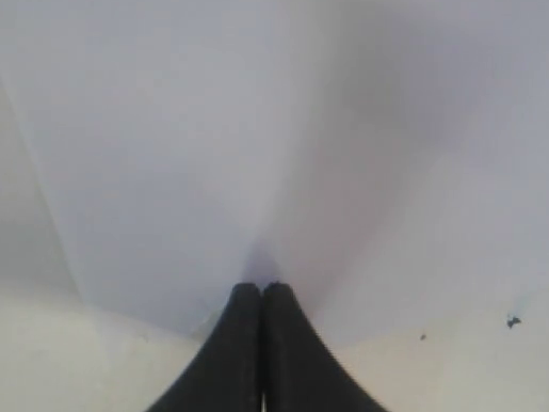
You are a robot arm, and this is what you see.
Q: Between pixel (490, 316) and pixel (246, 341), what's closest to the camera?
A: pixel (246, 341)
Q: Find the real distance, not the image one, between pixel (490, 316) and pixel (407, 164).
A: about 4.4 cm
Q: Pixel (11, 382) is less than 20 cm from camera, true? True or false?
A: true
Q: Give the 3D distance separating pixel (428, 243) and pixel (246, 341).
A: about 5.6 cm
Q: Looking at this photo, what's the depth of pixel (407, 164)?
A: about 12.2 cm
